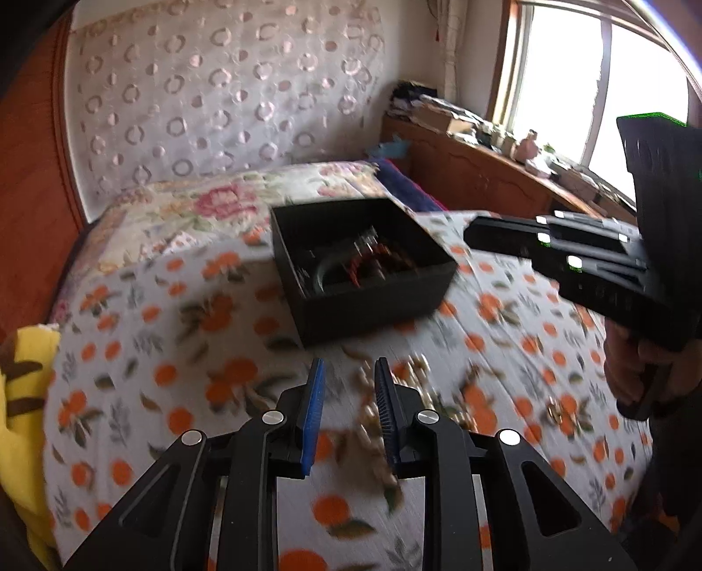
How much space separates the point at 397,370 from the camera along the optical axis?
194 millimetres

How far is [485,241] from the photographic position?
14.0 cm

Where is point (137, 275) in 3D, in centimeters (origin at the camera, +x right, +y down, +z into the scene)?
(-24.0, -2.6, 23.4)

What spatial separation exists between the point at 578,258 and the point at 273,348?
0.20m

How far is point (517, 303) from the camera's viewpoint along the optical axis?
26.4 centimetres

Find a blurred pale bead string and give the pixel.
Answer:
(373, 422)

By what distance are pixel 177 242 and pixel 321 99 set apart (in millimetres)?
1616

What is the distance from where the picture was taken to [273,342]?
7.91 inches

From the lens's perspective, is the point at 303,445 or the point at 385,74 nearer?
the point at 303,445

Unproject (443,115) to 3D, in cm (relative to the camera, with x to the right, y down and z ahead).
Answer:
(60.4, -118.6, 137.5)

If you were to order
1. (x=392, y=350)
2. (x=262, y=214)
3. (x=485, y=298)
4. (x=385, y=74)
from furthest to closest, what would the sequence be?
(x=385, y=74), (x=262, y=214), (x=485, y=298), (x=392, y=350)

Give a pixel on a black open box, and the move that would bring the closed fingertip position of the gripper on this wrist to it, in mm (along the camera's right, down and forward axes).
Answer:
(364, 302), offset (10, -32, 54)

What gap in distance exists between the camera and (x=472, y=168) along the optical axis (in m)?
1.35

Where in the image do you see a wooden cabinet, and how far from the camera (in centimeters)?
(483, 175), 129.0 centimeters

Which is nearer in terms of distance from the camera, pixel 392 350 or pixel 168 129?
pixel 392 350

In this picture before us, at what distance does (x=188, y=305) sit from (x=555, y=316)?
39.9 centimetres

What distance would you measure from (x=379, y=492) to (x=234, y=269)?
0.23 metres

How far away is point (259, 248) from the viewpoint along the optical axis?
0.28 m

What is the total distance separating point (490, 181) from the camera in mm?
1259

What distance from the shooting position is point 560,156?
3.794 ft
